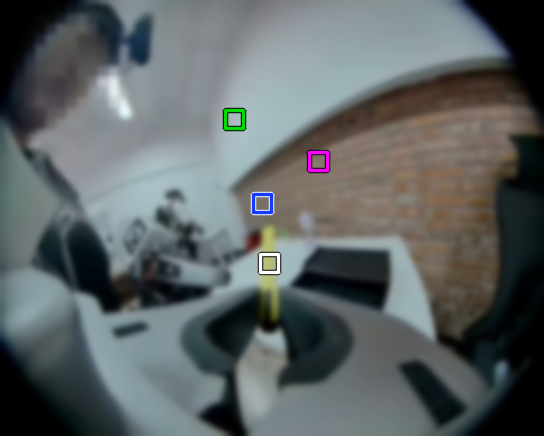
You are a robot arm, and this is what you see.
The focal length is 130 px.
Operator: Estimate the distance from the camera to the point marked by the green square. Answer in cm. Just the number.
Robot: 128.1
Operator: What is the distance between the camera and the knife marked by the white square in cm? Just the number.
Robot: 12.2
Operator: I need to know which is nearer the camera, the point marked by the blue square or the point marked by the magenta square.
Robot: point marked by the magenta square
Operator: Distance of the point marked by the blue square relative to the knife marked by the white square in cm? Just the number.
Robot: 156.3
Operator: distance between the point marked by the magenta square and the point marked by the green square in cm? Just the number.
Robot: 120.9
